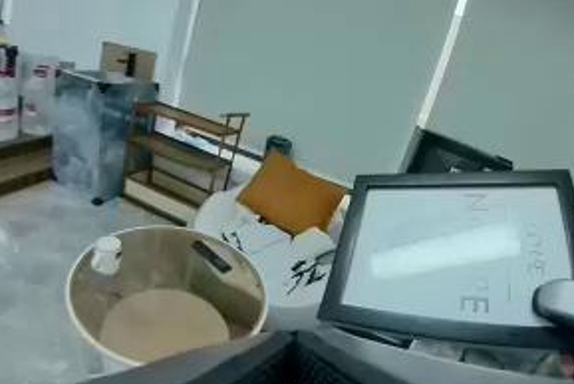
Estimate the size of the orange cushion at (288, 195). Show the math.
Real size ≈ 50.0 cm
Endpoints: (255, 177), (330, 218)
Size in the image = √((330 - 255)² + (218 - 177)²) = 85 px
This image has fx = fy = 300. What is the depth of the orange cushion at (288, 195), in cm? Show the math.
Depth = focal length · real size / size in the image = 300 · 50.0 / 85 = 176.5 cm
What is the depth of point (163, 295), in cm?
110.6
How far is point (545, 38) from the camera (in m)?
1.41
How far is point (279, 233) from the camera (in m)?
1.69
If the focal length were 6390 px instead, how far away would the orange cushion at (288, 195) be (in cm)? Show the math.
Depth = focal length · real size / size in the image = 6390 · 50.0 / 85 = 3758.8 cm
